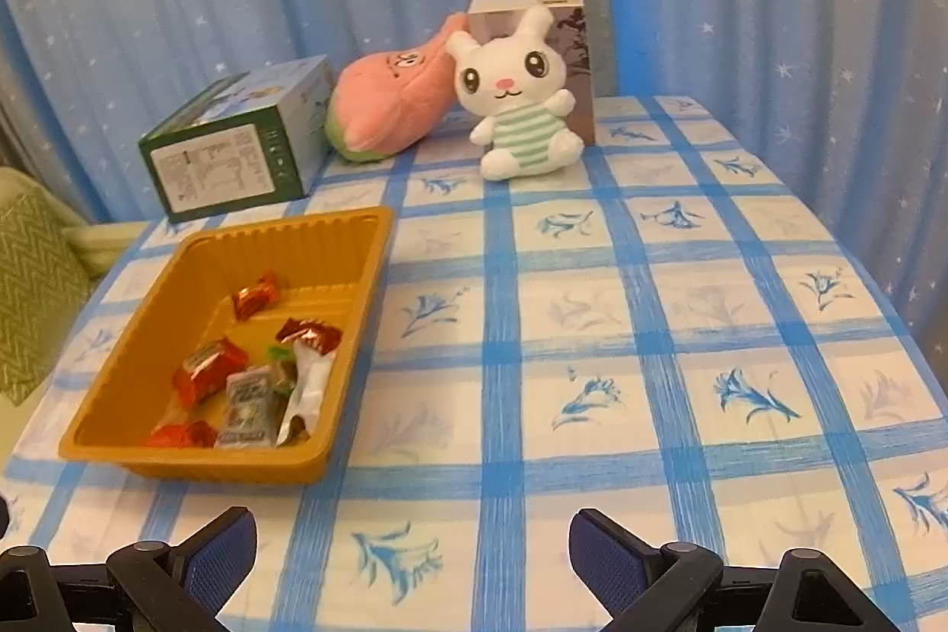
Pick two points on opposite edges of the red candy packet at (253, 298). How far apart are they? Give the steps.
Actual span ≈ 4.7 cm
Edge pixels: (234, 311), (277, 284)
Apparent span = √((277 - 234)² + (311 - 284)²) = 51 px
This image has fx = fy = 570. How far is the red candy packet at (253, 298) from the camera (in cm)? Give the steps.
Distance = focal length × actual span / apparent span = 570 × 4.7 / 51 = 52.5 cm
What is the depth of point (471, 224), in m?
0.549
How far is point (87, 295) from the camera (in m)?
1.220
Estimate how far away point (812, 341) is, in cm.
36.2
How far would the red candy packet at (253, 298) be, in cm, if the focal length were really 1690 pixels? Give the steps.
Distance = focal length × actual span / apparent span = 1690 × 4.7 / 51 = 155.7 cm
